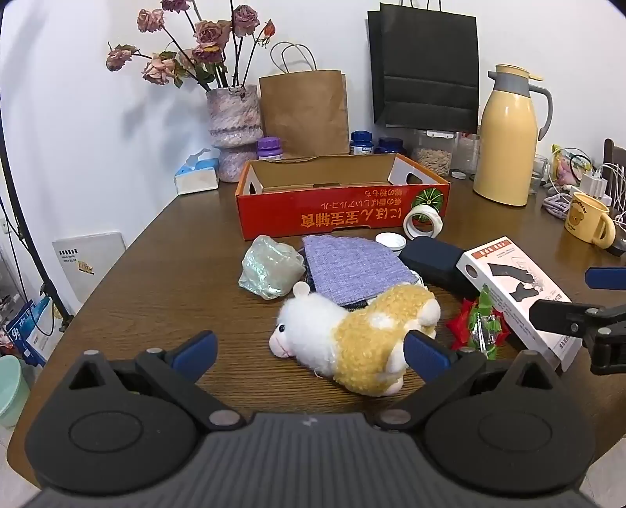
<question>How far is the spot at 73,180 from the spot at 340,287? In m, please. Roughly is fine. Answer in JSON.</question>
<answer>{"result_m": 1.03}</answer>
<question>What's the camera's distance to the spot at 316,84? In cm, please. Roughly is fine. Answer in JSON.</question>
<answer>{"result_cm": 60}</answer>
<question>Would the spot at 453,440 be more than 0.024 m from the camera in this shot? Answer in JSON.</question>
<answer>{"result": true}</answer>
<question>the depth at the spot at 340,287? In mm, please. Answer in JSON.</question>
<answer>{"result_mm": 281}</answer>
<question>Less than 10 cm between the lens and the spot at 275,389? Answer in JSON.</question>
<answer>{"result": false}</answer>
